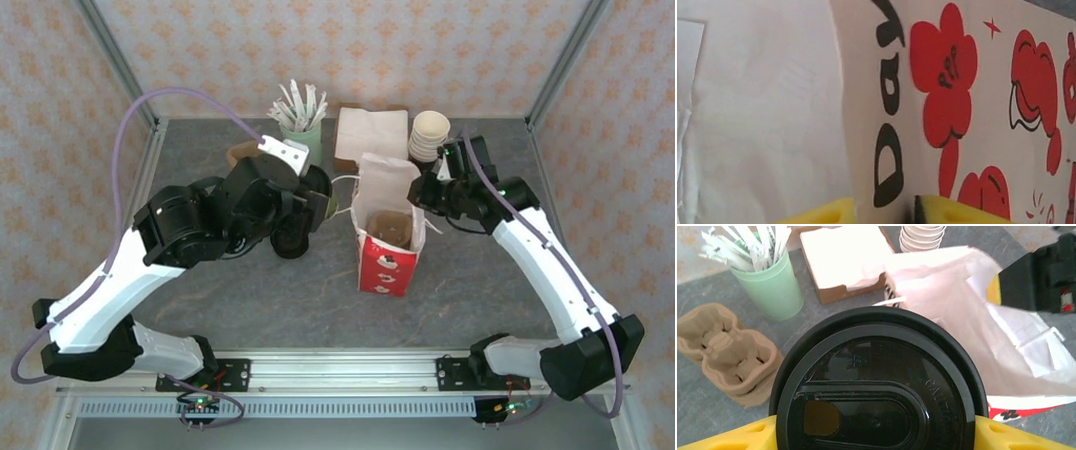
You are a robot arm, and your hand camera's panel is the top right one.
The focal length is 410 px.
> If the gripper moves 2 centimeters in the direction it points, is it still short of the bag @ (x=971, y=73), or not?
Yes
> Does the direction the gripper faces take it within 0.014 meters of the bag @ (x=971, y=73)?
No
